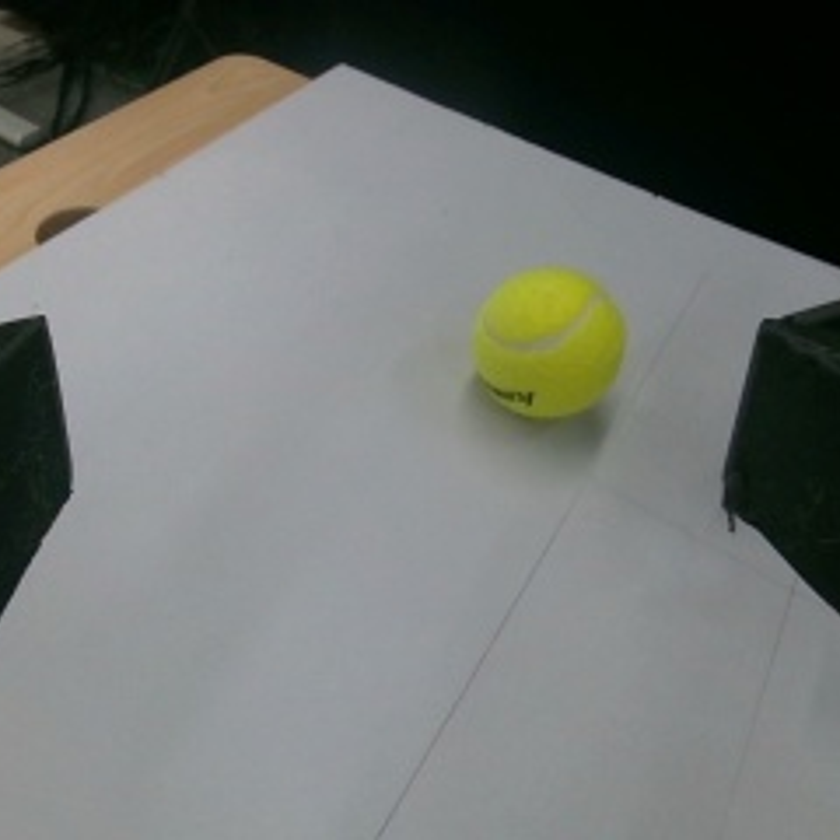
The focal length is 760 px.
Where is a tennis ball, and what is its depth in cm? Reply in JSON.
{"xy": [547, 327], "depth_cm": 31.1}
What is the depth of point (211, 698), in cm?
25.3
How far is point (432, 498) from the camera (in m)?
0.319
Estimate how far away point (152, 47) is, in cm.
169.7
